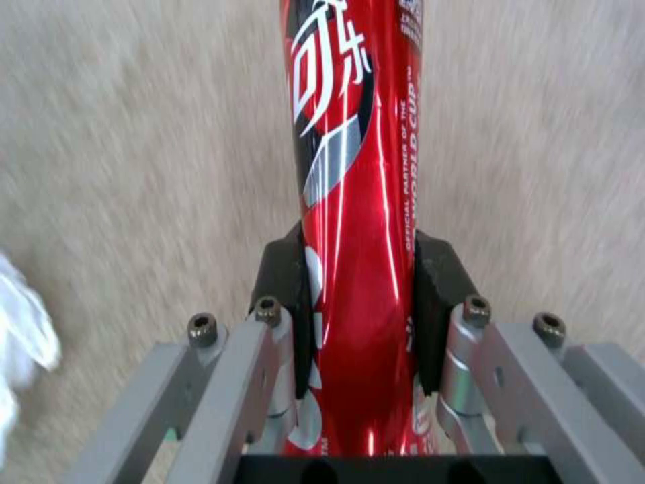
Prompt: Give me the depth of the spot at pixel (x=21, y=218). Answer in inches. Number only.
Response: 8.8

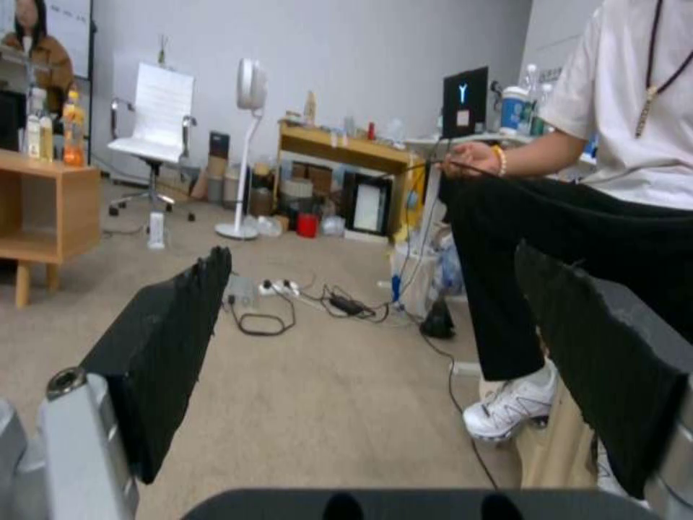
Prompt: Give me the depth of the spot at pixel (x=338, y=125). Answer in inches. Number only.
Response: 174.4

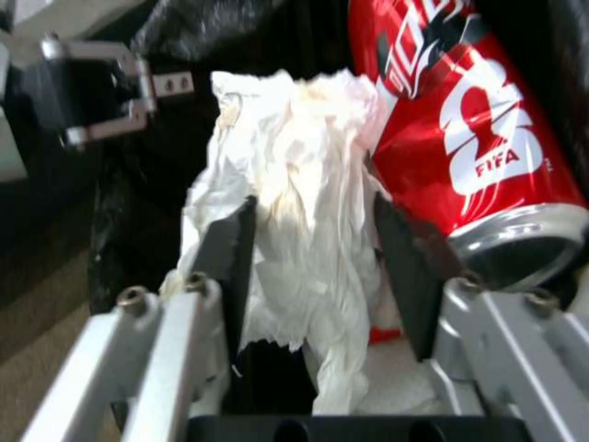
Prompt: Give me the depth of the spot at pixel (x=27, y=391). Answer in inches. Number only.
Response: 23.6

